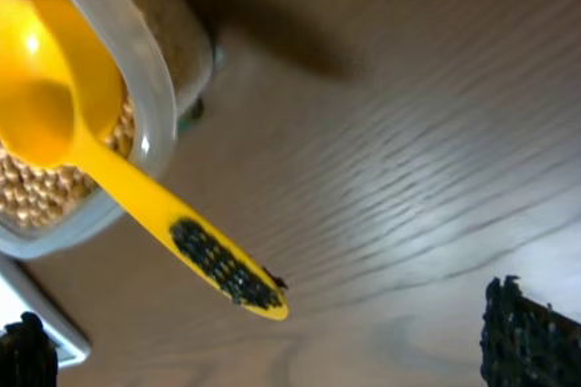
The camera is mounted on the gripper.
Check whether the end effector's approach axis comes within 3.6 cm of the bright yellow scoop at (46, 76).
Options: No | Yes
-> No
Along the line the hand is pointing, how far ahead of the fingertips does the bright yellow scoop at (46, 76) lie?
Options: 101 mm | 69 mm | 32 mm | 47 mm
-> 101 mm
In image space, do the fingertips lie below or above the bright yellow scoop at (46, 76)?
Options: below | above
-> below
